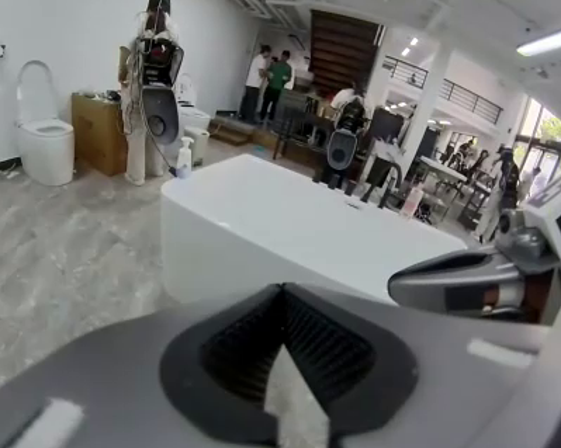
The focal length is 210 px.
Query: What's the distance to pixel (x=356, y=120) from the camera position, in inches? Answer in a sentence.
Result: The range from the camera to pixel (x=356, y=120) is 86.5 in.
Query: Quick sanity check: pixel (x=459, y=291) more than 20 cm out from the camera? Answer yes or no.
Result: No
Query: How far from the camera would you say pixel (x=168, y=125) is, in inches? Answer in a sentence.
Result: Pixel (x=168, y=125) appears at a camera distance of 54.5 in.
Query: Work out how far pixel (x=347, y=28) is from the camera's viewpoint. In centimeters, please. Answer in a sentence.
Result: The estimated depth of pixel (x=347, y=28) from the camera is 267.2 cm.
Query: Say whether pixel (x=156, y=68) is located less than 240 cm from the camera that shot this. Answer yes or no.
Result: Yes
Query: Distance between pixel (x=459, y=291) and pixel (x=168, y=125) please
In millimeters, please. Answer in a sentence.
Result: A straight line from pixel (x=459, y=291) to pixel (x=168, y=125) would be 1785 mm long.
